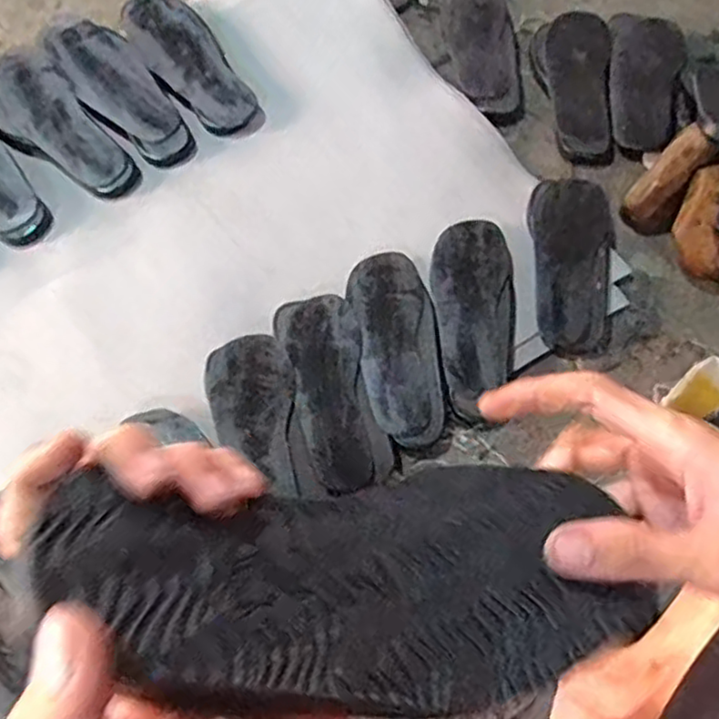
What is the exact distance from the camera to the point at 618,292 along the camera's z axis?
0.838m

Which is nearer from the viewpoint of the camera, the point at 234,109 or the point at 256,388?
the point at 256,388

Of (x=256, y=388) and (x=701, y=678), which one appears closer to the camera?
(x=701, y=678)

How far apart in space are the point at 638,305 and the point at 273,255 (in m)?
0.451

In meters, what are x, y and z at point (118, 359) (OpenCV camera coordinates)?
(-0.265, 0.000, 0.745)

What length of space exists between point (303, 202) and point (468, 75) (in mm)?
311

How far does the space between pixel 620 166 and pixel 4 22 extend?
91.9cm

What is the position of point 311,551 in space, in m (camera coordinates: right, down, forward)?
(-0.018, 0.072, 0.251)

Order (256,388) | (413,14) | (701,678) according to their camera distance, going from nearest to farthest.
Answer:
(701,678), (256,388), (413,14)

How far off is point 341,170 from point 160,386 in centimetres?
39.9

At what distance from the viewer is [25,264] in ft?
2.737

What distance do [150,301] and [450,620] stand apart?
0.625m

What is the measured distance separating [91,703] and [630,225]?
2.818 feet

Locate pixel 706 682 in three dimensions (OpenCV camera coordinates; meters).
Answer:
(0.235, 0.219, 0.460)

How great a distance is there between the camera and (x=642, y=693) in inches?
20.88

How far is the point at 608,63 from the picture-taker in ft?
3.341

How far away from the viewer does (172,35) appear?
0.965 m

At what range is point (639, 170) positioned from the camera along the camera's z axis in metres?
0.922

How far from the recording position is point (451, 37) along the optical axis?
1032 mm

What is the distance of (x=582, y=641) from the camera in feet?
0.909

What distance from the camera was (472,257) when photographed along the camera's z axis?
824mm

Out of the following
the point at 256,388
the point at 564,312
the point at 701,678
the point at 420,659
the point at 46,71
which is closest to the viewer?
the point at 420,659

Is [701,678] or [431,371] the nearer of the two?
[701,678]
